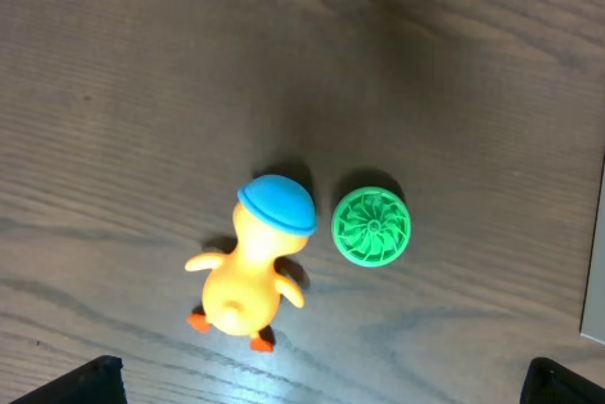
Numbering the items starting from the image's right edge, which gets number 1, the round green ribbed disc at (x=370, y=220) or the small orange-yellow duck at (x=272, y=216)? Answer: the round green ribbed disc
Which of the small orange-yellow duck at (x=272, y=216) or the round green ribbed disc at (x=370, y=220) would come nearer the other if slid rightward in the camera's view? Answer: the small orange-yellow duck
